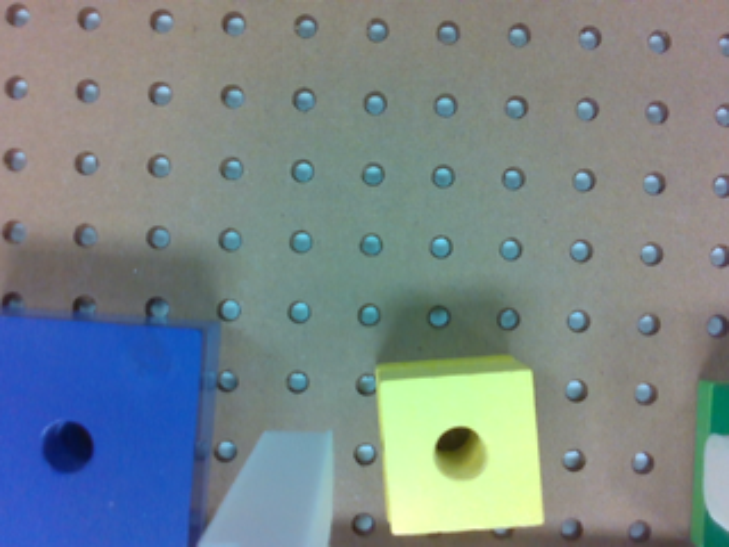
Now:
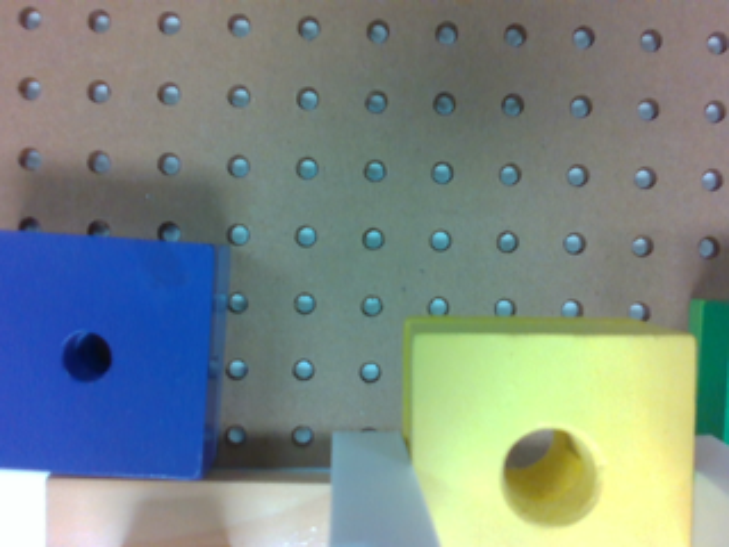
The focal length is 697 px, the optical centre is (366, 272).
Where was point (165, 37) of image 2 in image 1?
[155, 108]
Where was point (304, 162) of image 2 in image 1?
[297, 235]
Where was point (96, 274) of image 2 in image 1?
[79, 360]
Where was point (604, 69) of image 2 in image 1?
[609, 142]
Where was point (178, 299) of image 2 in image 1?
[164, 386]
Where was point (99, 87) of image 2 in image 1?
[86, 158]
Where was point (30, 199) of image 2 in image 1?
[14, 273]
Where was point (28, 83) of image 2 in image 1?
[13, 154]
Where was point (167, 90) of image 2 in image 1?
[157, 161]
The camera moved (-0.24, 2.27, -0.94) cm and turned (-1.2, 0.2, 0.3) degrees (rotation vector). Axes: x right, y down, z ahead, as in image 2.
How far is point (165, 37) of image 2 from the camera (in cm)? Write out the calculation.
Same point in image 1: (155, 108)
Lens distortion: small
Without the rotation = (155, 108) rotated by (1.2, -0.2, -0.3) degrees = (150, 93)
Parallax in y = 93 - 37 = 56 px
Pixels from centre = 93 - 272 = -179 px
Depth = (focal length * move down - pixels from centre * move ahead) / parallax = (697 * 2.27 - (-179) * (-0.94)) / 56 = (1582.19 - 168.26) / 56 = 1413.93 / 56 = 25.2 cm
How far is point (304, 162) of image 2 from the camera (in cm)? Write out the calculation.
Same point in image 1: (297, 235)
Lens distortion: small
Without the rotation = (297, 235) rotated by (1.2, -0.2, -0.3) degrees = (294, 221)
Parallax in y = 221 - 162 = 59 px
Pixels from centre = 221 - 272 = -51 px
Depth = (focal length * move down - pixels from centre * move ahead) / parallax = (697 * 2.27 - (-51) * (-0.94)) / 59 = (1582.19 - 47.94) / 59 = 1534.25 / 59 = 26.0 cm
